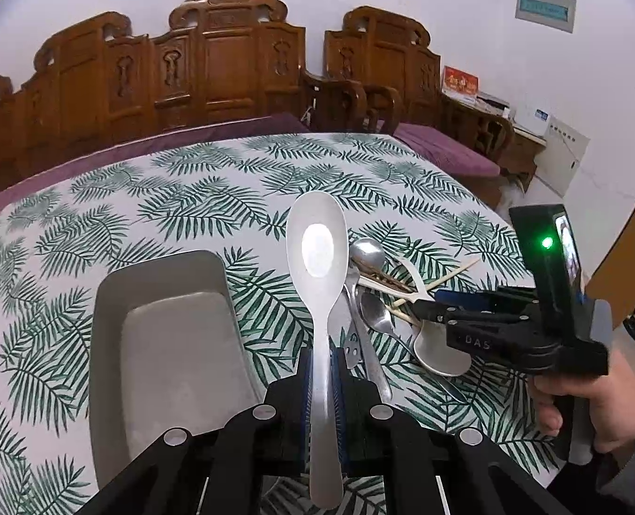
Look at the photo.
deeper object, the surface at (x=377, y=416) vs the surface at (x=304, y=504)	the surface at (x=304, y=504)
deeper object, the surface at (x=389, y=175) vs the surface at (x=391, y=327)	the surface at (x=389, y=175)
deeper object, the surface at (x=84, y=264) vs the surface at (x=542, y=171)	the surface at (x=542, y=171)
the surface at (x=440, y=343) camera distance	24 cm
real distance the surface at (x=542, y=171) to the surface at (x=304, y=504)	200 cm
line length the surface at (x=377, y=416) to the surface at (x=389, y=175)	53 cm
